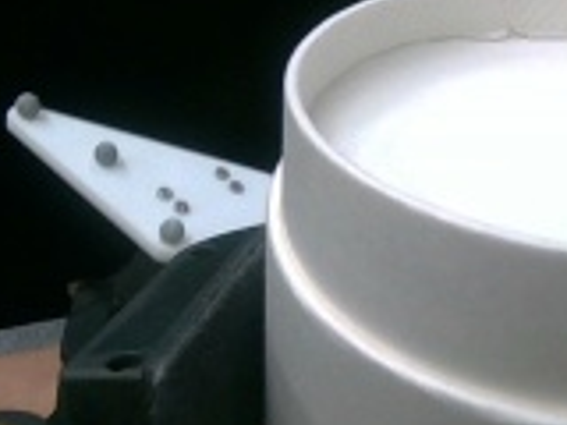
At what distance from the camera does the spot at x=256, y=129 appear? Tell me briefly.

It's about 4.5 ft away.

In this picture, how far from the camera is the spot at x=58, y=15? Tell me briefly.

Roughly 4.0 ft from the viewpoint.

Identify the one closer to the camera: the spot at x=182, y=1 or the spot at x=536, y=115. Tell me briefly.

The spot at x=536, y=115 is closest.

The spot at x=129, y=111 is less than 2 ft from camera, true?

No

